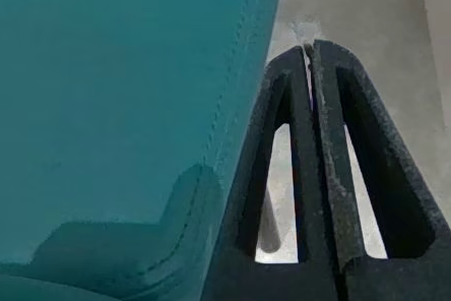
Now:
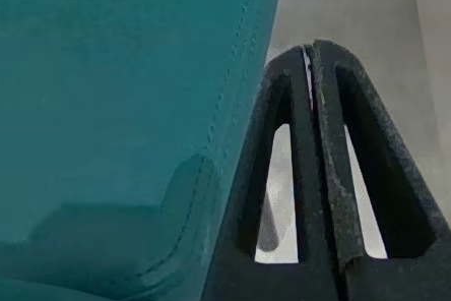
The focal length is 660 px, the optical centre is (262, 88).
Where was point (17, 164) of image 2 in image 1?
[67, 34]
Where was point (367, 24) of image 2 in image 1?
[372, 0]
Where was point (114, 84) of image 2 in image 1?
out of view
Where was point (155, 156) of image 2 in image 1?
[185, 29]
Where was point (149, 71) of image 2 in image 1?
out of view
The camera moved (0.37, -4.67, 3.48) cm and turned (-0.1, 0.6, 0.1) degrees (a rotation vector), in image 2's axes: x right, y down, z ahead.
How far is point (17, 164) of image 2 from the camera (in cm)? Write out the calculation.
Match in image 1: (67, 34)
Lens distortion: small
Corrected for the turn = (67, 34) rotated by (0.1, -0.6, -0.1) degrees = (59, 33)
Parallax in y = 33 - 164 = -131 px
Pixels from centre = 33 - 88 = -55 px
Depth = (focal length * move down - pixels from centre * move ahead) / parallax = (660 * (-4.67) - (-55) * 3.48) / (-131) = (-3082.2 - (-191.4)) / (-131) = -2890.8 / (-131) = 22.1 cm
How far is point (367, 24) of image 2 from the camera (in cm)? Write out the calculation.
Match in image 1: (372, 0)
Lens distortion: small
Corrected for the turn = (372, 0) rotated by (0.1, -0.6, -0.1) degrees = (365, -1)
Parallax in y = -1 - 24 = -25 px
Pixels from centre = -1 - 88 = -89 px
Depth = (focal length * move down - pixels from centre * move ahead) / parallax = (660 * (-4.67) - (-89) * 3.48) / (-25) = (-3082.2 - (-309.72)) / (-25) = -2772.48 / (-25) = 110.9 cm
